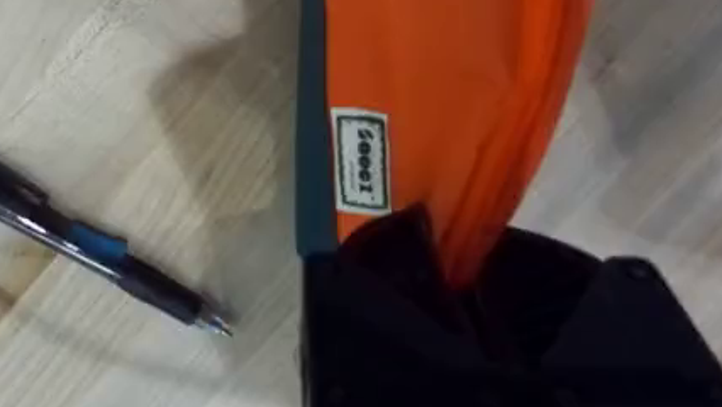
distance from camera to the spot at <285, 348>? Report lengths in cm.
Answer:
27.0 centimetres.
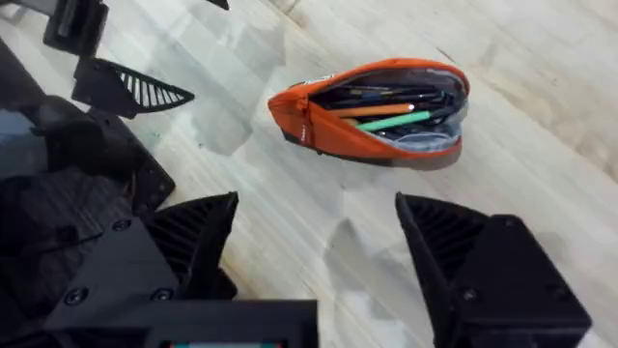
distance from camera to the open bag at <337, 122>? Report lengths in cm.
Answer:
37.8 centimetres.
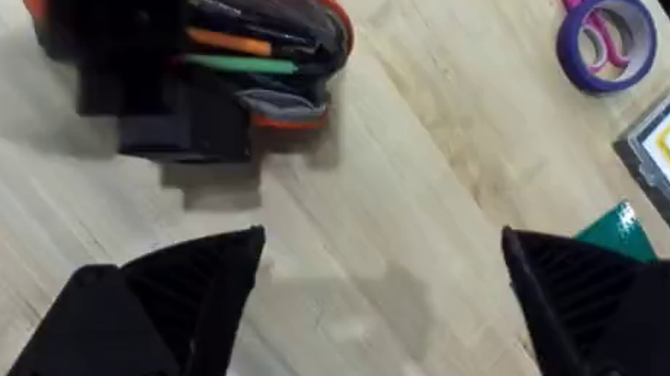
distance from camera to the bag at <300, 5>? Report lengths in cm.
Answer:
38.1 centimetres.
